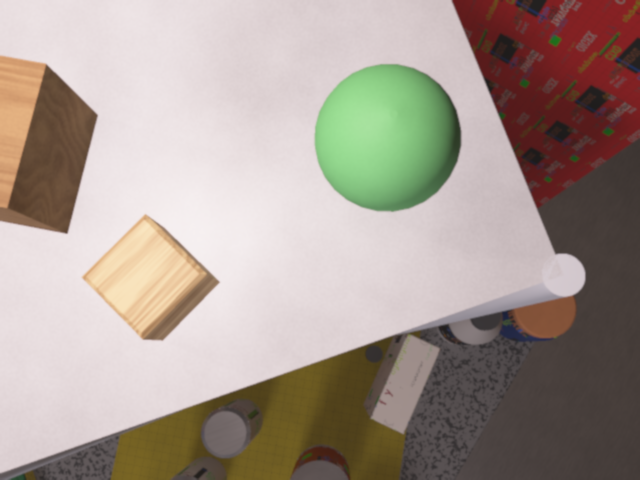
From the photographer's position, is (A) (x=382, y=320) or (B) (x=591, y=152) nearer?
(A) (x=382, y=320)

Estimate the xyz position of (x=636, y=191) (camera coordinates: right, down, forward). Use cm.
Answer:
(86.6, -13.3, 184.3)

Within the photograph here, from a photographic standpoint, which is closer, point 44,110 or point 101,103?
point 44,110

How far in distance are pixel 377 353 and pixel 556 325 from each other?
219 mm

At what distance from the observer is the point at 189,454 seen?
0.84 metres

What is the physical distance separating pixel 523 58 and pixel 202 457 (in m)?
0.73

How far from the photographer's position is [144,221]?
0.628ft

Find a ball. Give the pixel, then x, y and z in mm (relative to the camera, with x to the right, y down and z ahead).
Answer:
[387,137], at (18, -27, 177)

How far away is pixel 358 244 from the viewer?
215mm

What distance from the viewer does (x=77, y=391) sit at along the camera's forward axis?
8.24 inches

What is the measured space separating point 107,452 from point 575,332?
1331 millimetres

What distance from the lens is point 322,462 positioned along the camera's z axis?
0.71m

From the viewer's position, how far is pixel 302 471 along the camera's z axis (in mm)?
697

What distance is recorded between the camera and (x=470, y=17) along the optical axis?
100.2cm

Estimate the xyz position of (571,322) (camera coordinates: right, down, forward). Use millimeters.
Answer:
(279, 92, 748)

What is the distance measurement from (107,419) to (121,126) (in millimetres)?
94

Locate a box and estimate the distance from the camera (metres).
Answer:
(400,381), 0.686 metres

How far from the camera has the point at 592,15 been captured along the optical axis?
2.756 feet
